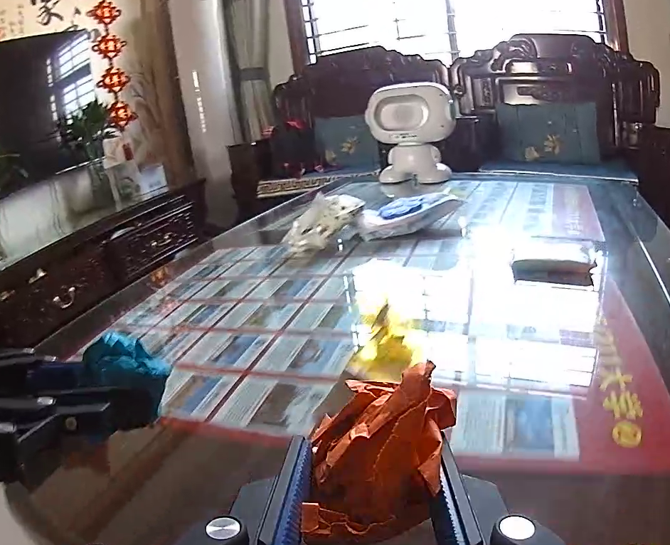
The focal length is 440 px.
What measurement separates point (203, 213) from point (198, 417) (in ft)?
6.148

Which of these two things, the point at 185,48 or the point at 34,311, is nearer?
the point at 34,311

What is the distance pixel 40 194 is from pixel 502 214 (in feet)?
7.129

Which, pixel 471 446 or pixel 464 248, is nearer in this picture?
pixel 471 446

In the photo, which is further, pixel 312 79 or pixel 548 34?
pixel 312 79

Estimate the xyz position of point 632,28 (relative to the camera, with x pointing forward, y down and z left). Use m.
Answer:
(1.614, -1.354, -1.478)

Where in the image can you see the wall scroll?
(48,4)

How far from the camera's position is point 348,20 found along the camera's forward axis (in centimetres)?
241.5

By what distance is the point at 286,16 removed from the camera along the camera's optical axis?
2460 millimetres

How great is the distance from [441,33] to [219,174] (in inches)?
60.82

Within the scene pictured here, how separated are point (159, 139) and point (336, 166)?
1.195m

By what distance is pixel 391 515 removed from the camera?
10.3 cm

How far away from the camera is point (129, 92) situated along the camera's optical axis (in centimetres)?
233.9

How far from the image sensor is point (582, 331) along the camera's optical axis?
0.397m

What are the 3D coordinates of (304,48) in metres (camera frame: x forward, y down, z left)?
(2.513, -1.433, 0.212)

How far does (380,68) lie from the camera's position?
2256mm

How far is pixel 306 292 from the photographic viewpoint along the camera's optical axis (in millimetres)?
597

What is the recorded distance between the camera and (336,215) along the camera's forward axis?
76.7 centimetres
